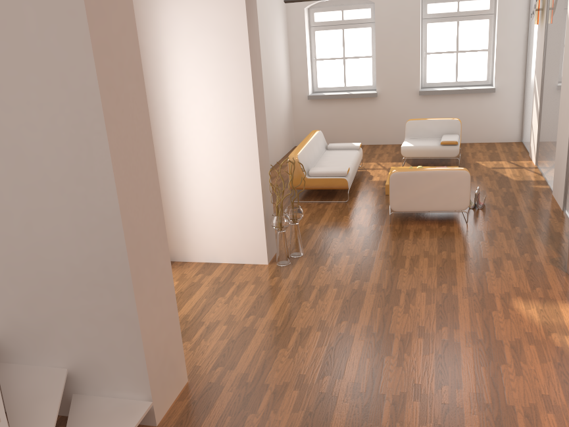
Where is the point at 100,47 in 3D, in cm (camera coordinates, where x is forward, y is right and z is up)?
(305, -96, 86)

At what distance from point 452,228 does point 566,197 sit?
1449 millimetres

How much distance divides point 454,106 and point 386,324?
7.13 m

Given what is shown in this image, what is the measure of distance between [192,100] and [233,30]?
2.58 ft

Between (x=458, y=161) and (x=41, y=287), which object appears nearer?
(x=41, y=287)

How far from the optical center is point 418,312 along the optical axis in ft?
16.0

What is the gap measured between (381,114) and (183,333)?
7.49 m

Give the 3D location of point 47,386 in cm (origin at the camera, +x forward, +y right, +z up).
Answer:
(355, -145, -106)

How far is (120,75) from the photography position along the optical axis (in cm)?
324

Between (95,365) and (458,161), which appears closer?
(95,365)

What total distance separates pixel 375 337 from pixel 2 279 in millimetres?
2685

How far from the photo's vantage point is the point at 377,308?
16.3 feet

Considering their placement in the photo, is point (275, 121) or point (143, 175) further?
point (275, 121)

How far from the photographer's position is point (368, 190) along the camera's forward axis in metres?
8.42

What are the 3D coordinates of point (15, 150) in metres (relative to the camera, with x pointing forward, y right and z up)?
(3.29, -1.51, 0.35)

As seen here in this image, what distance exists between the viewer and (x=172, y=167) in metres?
5.99

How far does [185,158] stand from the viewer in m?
5.92

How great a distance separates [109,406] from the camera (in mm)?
3619

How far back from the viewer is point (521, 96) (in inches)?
412

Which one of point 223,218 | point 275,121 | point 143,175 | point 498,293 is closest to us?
point 143,175

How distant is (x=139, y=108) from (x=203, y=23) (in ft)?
7.55

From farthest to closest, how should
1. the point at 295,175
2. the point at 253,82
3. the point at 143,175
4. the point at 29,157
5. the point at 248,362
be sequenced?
the point at 295,175 > the point at 253,82 > the point at 248,362 > the point at 143,175 > the point at 29,157

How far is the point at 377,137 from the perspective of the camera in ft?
37.2
